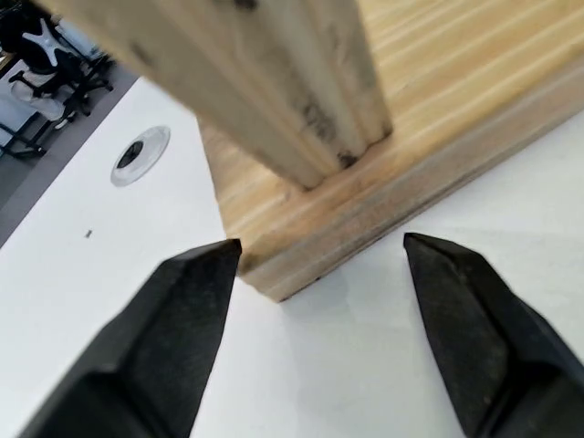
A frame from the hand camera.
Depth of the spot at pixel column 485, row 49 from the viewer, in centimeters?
10 centimeters

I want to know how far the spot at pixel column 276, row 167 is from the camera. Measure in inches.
4 inches

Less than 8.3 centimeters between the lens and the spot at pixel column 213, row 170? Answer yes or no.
no

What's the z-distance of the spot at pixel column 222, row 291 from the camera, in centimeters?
8 centimeters

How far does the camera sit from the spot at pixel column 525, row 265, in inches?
4 inches

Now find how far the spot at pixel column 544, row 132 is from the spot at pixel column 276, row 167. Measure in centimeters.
11 centimeters

